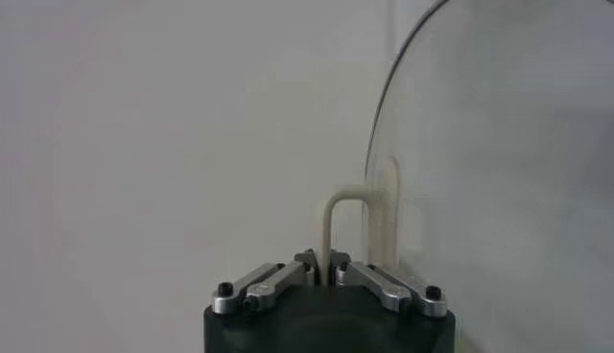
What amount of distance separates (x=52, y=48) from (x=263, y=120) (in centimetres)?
34.7

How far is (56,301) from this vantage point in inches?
20.20

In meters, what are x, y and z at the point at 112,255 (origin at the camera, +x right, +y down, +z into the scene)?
(-0.320, 0.127, 0.512)

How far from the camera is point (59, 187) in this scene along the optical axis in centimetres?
49.8

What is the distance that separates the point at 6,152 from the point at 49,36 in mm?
194

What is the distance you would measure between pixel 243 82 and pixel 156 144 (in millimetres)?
170

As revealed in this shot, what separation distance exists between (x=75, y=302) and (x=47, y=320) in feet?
0.176

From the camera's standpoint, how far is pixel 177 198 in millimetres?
512

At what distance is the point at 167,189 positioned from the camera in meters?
0.510

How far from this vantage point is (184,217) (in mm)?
514

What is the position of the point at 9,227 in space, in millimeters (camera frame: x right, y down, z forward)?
(-477, 80, 498)

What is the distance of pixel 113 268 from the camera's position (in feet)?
1.685

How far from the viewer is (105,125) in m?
0.499

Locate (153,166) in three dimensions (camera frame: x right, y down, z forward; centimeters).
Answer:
(-25.1, -1.8, 50.6)

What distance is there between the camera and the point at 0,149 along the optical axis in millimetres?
490

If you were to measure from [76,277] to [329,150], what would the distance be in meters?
0.465

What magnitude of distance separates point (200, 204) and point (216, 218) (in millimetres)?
34

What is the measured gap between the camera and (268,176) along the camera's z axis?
519 mm
